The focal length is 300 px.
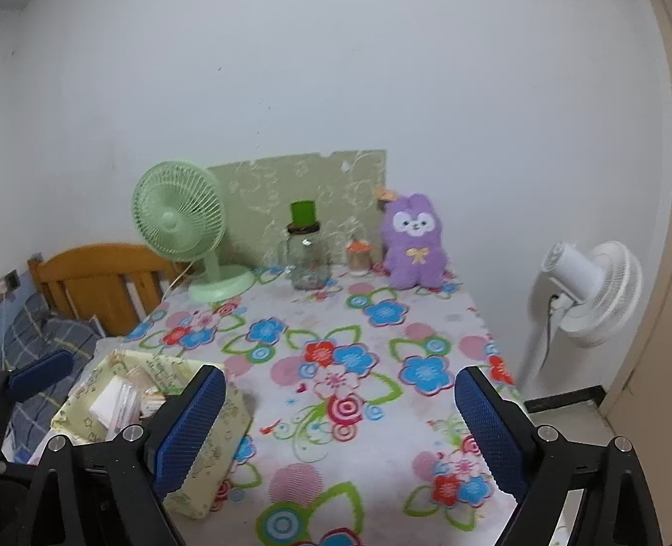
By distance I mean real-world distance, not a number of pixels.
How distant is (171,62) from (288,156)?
44.6cm

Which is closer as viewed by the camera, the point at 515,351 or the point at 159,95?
the point at 159,95

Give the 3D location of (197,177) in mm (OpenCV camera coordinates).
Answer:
(-258, -181, 509)

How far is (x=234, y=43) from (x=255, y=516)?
2.937 feet

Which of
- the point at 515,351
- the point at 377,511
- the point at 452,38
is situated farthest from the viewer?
the point at 515,351

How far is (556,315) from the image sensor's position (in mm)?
618

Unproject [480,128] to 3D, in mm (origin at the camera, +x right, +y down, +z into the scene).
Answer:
(345, -350, 611)

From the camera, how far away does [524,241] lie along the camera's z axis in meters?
0.711

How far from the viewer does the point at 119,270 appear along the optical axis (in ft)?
2.660

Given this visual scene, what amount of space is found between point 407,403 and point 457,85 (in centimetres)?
67.6

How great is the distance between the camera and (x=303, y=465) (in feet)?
0.926

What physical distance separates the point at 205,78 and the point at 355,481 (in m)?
0.863

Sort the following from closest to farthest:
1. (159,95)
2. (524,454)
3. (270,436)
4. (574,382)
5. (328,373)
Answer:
(524,454) → (270,436) → (328,373) → (159,95) → (574,382)

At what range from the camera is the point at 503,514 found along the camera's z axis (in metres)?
0.192

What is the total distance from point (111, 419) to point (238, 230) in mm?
591

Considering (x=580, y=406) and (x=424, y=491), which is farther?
(x=580, y=406)

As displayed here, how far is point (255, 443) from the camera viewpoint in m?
0.312

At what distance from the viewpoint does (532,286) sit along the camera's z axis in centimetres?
76.0

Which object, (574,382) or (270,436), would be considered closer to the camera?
(270,436)

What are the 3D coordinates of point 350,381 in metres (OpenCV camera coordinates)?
(0.020, 0.150, 0.403)

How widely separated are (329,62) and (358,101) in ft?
0.395

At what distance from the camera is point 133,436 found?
0.063 metres

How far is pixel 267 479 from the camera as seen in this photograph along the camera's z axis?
267 millimetres
